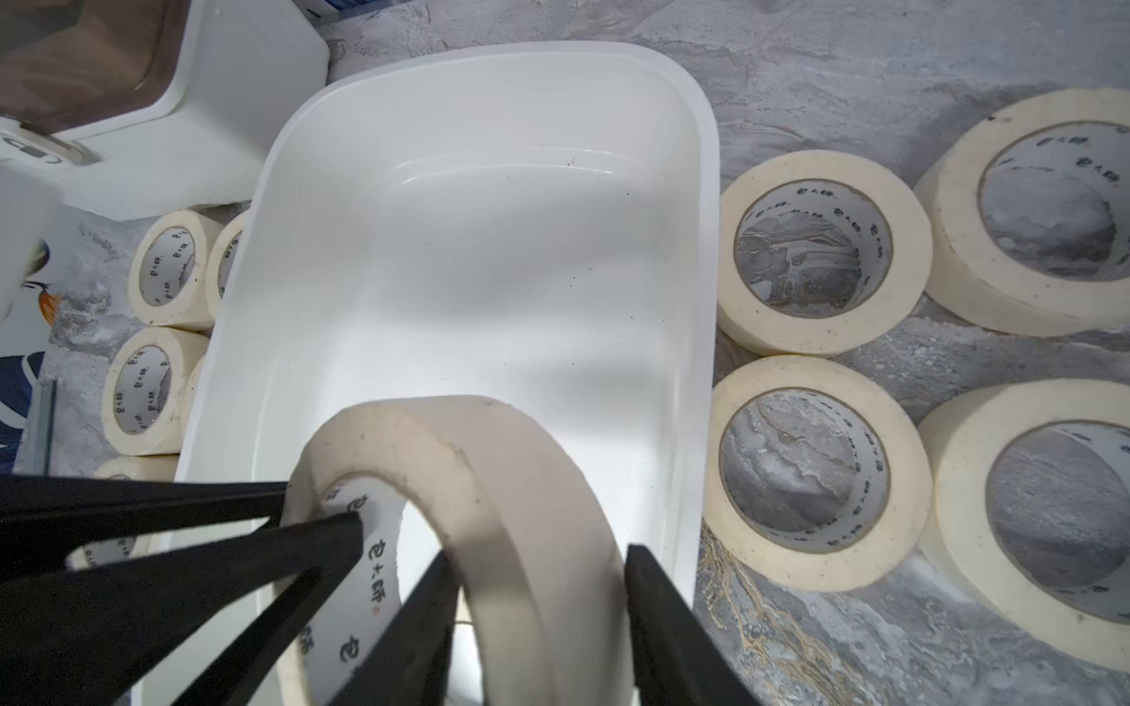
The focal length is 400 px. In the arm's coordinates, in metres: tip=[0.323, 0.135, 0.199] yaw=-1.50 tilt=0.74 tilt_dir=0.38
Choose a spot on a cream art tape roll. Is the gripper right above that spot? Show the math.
Cream art tape roll: pixel (489, 464)
Where the gripper would land: (549, 570)
Gap right in the picture ≈ -0.005 m
Gap up in the picture ≈ 0.023 m
Picture right, in the arm's axes = (cos(yaw), sin(yaw)) = (cos(-1.50), sin(-1.50)) = (0.071, -0.997)
Picture up, in the arm's axes = (-sin(yaw), cos(yaw)) = (0.997, 0.071)
Move = gap right · picture right + gap up · picture up = -0.005 · (0.071, -0.997) + 0.023 · (0.997, 0.071) = (0.023, 0.007) m
Goal = tip + move = (0.323, 0.135) + (0.023, 0.007) = (0.346, 0.142) m
Length of the move = √(0.023² + 0.007²) = 0.024 m
Lined up (within 0.02 m)? 0.024 ≥ 0.02, so no
